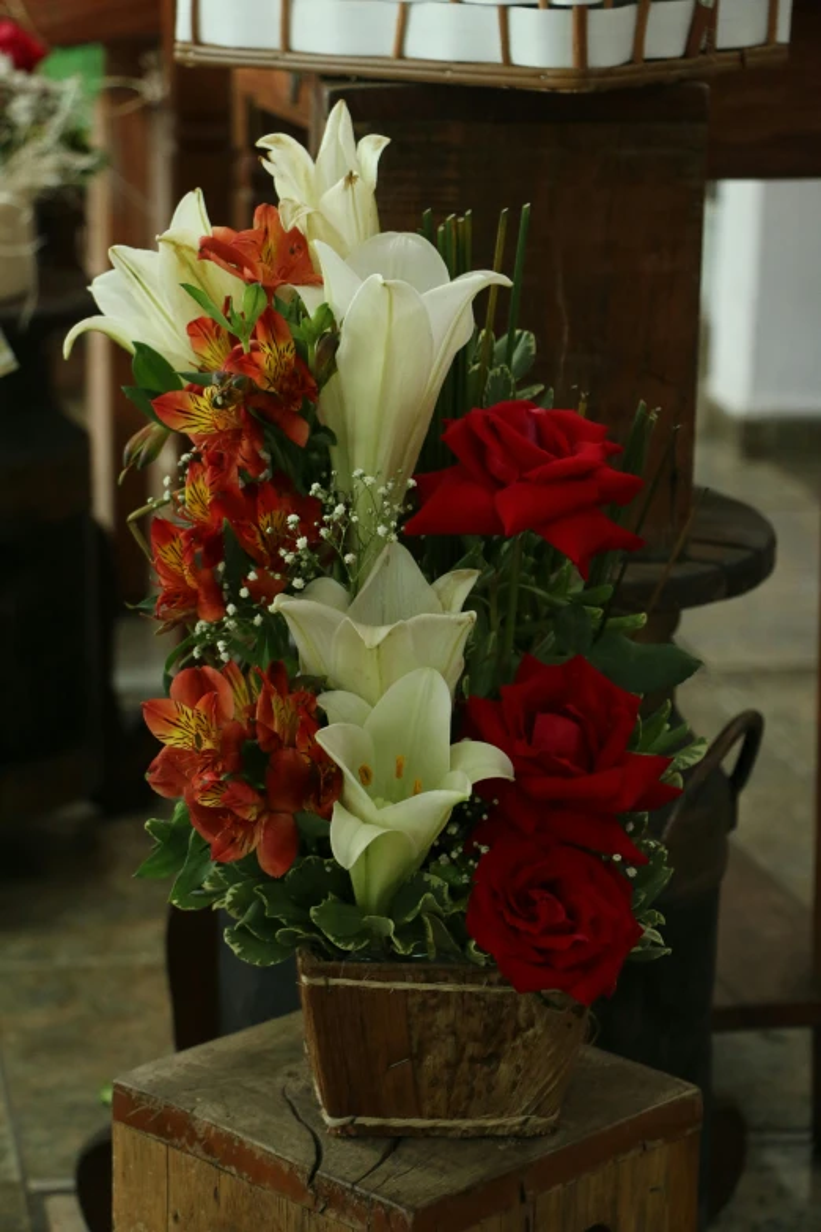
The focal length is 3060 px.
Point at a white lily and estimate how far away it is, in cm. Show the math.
Location: (390, 348)
Edge pixels: (368, 474), (412, 235)
Apparent span = sqrt((412 - 368)**2 + (474 - 235)**2) = 243 px
Physical span ~ 12.8 cm
Distance from the camera = focal length * physical span / apparent span = 3060 * 12.8 / 243 = 161.2 cm
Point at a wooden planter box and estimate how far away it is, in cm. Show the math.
Location: (434, 1050)
Edge pixels: (305, 1031), (570, 1069)
Apparent span = sqrt((570 - 305)**2 + (1069 - 1031)**2) = 268 px
Physical span ~ 14.3 cm
Distance from the camera = focal length * physical span / apparent span = 3060 * 14.3 / 268 = 163.3 cm
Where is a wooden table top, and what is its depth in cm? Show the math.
Location: (401, 1174)
Edge pixels: (114, 1113), (694, 1132)
Apparent span = sqrt((694 - 114)**2 + (1132 - 1113)**2) = 580 px
Physical span ~ 32.1 cm
Distance from the camera = focal length * physical span / apparent span = 3060 * 32.1 / 580 = 169.4 cm
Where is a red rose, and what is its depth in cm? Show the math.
Location: (527, 480)
Edge pixels: (417, 477), (637, 490)
Apparent span = sqrt((637 - 417)**2 + (490 - 477)**2) = 220 px
Physical span ~ 11.2 cm
Distance from the camera = focal length * physical span / apparent span = 3060 * 11.2 / 220 = 155.8 cm
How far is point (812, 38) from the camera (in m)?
2.133
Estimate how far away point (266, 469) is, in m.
1.607
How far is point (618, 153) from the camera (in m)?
1.979
